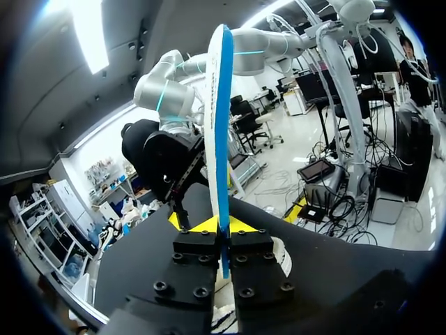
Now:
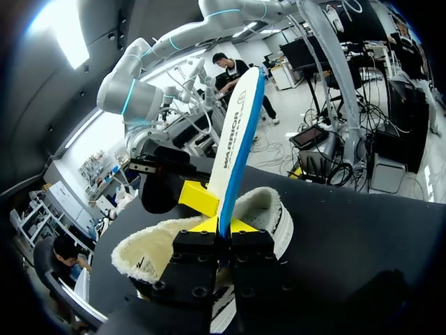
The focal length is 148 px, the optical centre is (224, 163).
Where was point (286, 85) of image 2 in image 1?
[297, 111]
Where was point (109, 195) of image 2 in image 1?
[113, 202]
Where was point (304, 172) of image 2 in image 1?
[308, 203]
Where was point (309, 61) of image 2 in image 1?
[322, 95]
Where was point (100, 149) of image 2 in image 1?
[108, 155]
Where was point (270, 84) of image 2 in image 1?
[281, 108]
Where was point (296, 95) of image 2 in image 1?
[306, 122]
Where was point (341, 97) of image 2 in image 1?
[349, 129]
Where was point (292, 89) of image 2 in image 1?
[302, 115]
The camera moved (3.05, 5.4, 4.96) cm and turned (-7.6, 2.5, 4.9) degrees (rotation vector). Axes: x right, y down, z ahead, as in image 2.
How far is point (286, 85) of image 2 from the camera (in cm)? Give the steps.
Match in image 1: (297, 111)
Lens distortion: too large to triangulate
Depth ≈ 321.9 cm
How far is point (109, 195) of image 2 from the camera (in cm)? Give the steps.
Match in image 1: (113, 202)
Lens distortion: too large to triangulate
Depth ≈ 337.7 cm
